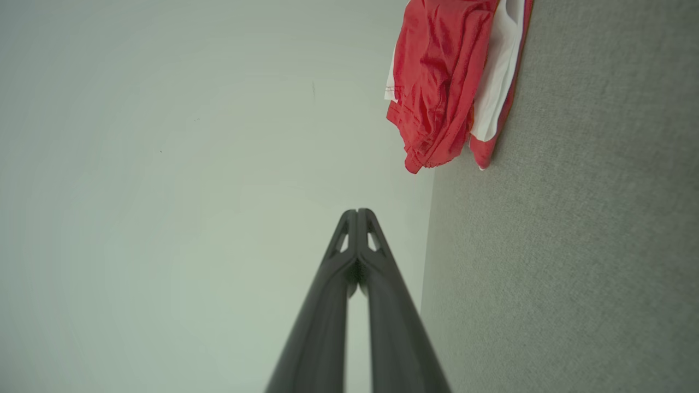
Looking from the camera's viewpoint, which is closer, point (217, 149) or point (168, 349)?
point (217, 149)

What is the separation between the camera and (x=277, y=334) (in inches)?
30.60

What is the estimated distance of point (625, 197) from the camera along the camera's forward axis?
123 mm

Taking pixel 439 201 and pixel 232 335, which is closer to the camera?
pixel 439 201

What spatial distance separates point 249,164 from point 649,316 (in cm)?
59.8

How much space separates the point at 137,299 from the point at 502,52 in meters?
0.928

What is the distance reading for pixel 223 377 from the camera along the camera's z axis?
824 millimetres

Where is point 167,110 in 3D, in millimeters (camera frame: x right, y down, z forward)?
(-361, -166, 521)

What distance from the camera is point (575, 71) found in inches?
5.71

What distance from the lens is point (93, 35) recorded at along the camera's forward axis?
438 millimetres

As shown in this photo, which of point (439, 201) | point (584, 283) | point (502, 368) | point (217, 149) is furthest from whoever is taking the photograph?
point (217, 149)

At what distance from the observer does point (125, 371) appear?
0.778 metres

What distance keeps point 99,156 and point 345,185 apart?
53.1 centimetres

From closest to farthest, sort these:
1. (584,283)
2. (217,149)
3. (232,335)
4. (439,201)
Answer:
(584,283) < (439,201) < (217,149) < (232,335)

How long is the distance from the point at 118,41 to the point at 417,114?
21.45 inches

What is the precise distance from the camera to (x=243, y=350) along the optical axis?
78.6 centimetres

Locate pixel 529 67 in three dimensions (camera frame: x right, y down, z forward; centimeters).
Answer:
(12.5, -8.9, 18.4)

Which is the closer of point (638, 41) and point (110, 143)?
point (638, 41)

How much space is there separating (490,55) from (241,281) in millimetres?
720

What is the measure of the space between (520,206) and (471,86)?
10.1 cm

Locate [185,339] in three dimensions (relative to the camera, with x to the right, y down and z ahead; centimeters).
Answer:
(-47.5, 41.7, 75.4)

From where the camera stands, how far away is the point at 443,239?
1.302 feet

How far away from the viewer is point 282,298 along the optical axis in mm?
733
